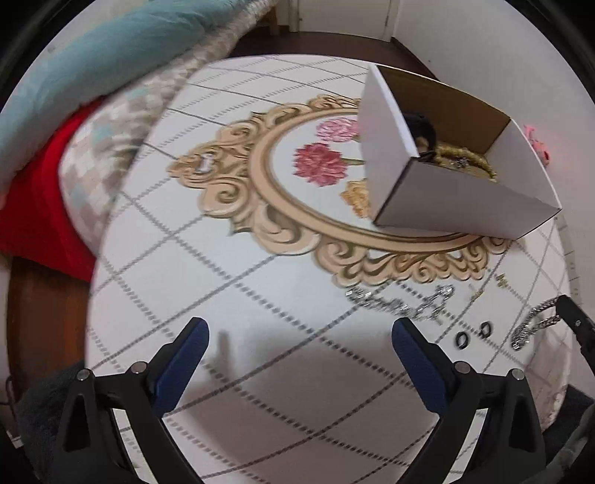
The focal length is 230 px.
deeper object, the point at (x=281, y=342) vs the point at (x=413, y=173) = point at (x=281, y=342)
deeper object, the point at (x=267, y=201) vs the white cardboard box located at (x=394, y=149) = point at (x=267, y=201)
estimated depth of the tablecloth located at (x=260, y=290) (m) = 0.142
